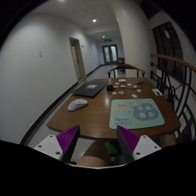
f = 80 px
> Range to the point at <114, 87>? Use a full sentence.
The point at <114, 87> lies at roughly 63.0cm from the camera.
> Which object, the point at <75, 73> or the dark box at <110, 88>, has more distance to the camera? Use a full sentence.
Between the point at <75, 73> and the dark box at <110, 88>, the greater distance from the camera belongs to the point at <75, 73>.
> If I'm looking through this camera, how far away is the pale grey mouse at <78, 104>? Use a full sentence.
The depth of the pale grey mouse at <78, 104> is 43.1cm.
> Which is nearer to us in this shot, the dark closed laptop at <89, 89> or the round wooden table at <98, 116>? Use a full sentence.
In the depth comparison of the dark closed laptop at <89, 89> and the round wooden table at <98, 116>, the closer one is the round wooden table.
